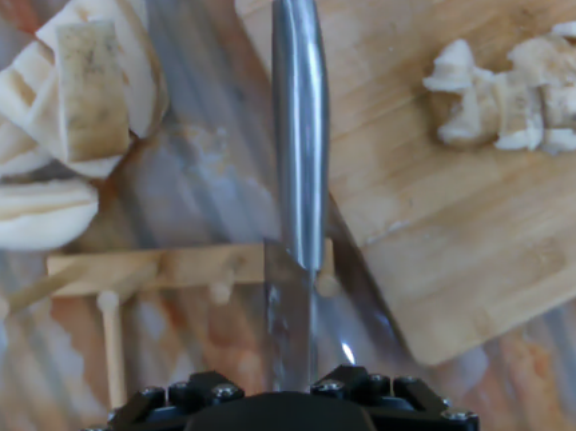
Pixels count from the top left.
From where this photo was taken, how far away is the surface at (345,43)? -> About 12.9 inches.
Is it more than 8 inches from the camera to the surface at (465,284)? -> Yes.
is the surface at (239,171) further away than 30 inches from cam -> No.
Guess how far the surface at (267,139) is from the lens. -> About 13.6 inches.
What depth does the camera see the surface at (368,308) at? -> About 13.9 inches.
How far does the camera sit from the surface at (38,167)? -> About 12.9 inches.
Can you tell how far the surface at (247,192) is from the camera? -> About 13.7 inches.
